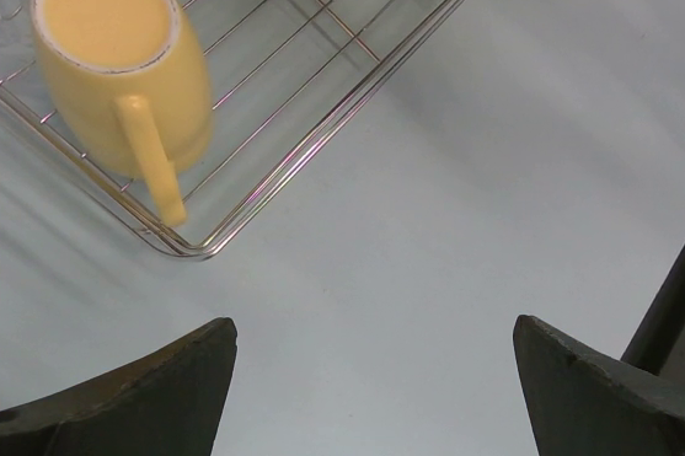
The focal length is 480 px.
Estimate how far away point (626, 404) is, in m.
0.082
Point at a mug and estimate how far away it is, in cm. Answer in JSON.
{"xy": [119, 54], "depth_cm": 20.4}
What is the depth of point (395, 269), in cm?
37.0
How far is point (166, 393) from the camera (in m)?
0.102
